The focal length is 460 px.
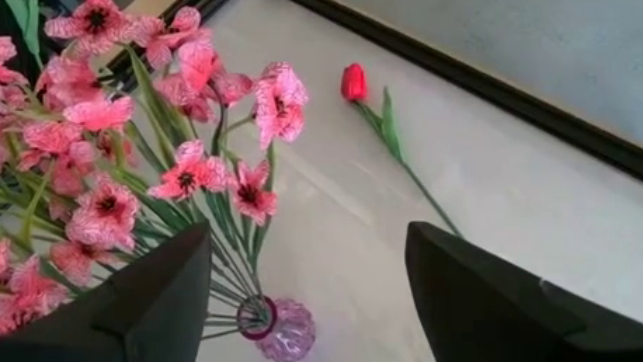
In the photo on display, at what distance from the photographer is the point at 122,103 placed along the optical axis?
173 mm

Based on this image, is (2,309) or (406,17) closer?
(2,309)

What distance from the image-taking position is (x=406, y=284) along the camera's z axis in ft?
1.570

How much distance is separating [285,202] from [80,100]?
0.375 meters

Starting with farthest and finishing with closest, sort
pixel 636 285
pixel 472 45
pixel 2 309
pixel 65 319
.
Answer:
pixel 472 45
pixel 636 285
pixel 2 309
pixel 65 319

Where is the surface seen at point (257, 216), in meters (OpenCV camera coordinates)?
(-0.029, 0.016, 0.201)

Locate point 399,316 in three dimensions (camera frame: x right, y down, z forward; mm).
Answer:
(75, 133, 466)

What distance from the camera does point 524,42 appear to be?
59.21 inches

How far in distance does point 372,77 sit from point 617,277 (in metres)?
0.337

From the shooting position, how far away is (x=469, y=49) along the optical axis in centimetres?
155.2

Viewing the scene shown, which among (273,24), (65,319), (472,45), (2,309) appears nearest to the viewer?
(65,319)

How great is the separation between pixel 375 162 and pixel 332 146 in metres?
0.060

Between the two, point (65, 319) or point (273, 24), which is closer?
point (65, 319)

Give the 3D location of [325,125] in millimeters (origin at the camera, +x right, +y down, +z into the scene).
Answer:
(3, -72, 589)

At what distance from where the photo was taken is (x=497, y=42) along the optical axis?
1.533 meters

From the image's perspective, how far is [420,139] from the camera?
1.796ft

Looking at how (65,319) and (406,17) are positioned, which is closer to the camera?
(65,319)

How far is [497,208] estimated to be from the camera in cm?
49.3

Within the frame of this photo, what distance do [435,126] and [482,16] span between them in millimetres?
1230

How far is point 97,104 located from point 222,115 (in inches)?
2.43

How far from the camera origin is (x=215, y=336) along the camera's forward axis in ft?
1.631

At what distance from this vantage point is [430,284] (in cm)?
10.4

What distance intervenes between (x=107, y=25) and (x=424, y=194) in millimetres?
399
